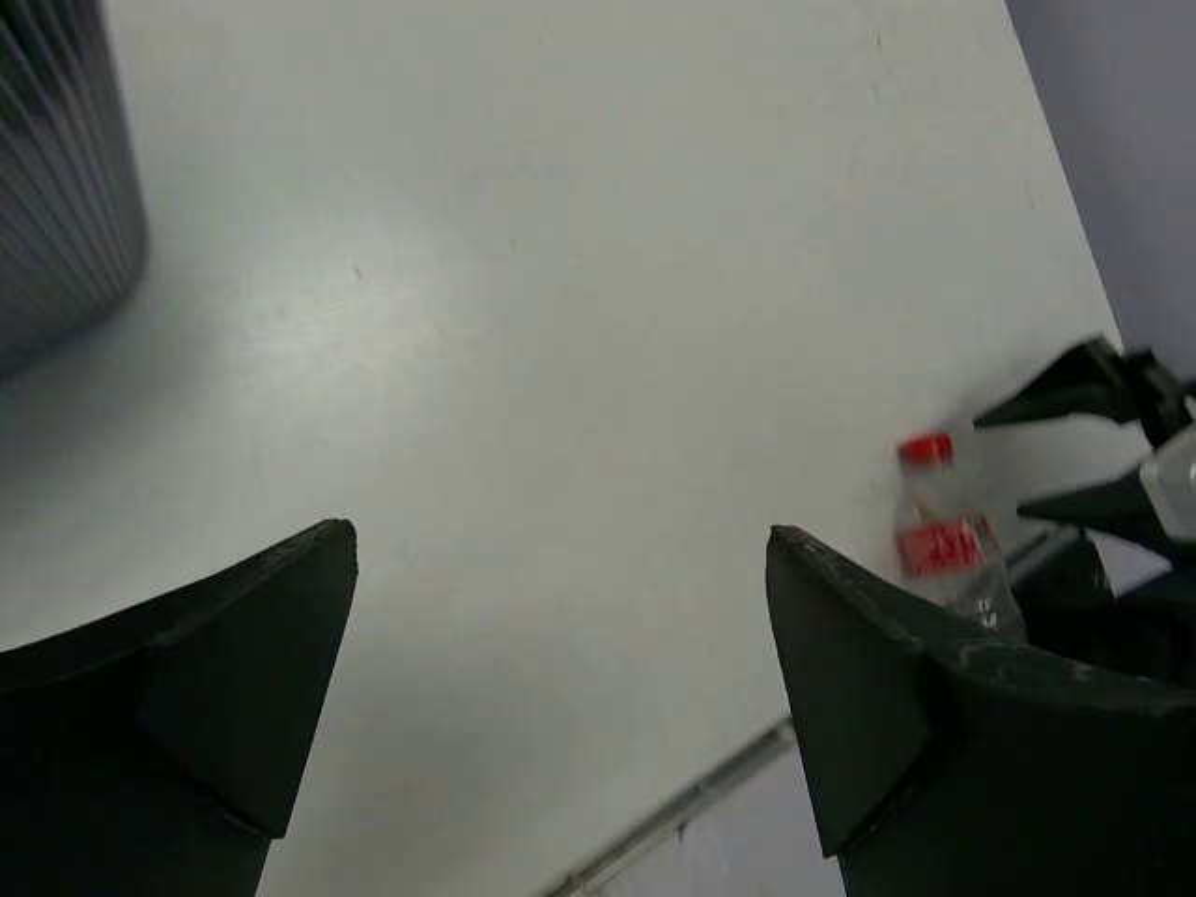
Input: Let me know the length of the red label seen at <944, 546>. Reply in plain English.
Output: I'd say 5 centimetres.
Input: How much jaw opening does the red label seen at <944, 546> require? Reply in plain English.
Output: Around 3 centimetres across.
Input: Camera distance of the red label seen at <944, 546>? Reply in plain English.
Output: It's 49 centimetres away.
